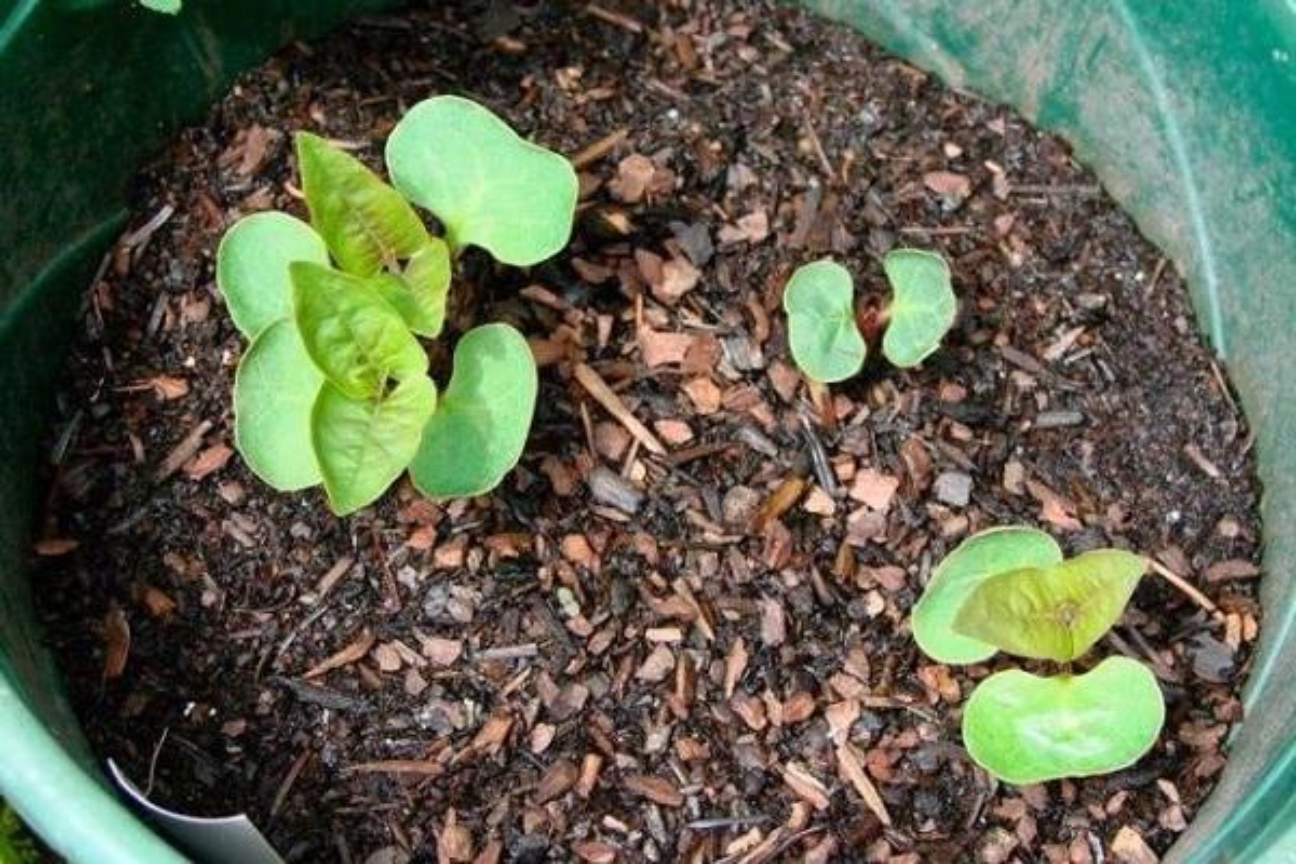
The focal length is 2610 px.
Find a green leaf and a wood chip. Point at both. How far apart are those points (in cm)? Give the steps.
Green leaf: at (1063, 722), depth ≈ 50.2 cm
Wood chip: at (616, 407), depth ≈ 54.0 cm
Gap in the image plane ≈ 10.6 cm
Depth gap = 54.0 - 50.2 = 3.8 cm
Total distance = √(gap in the image plane² + depth gap²) = √(10.6² + 3.8²) = 11.3 cm
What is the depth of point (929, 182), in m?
0.568
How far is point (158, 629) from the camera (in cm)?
52.4
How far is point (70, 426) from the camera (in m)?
0.539
